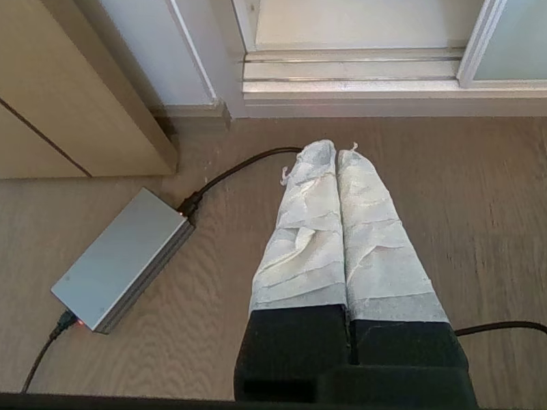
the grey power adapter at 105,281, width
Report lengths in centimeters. Looks like 10.9 centimeters.
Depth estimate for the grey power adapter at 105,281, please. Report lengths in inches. About 26.1 inches from the camera.
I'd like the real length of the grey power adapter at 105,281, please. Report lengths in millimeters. Around 204 millimeters long.
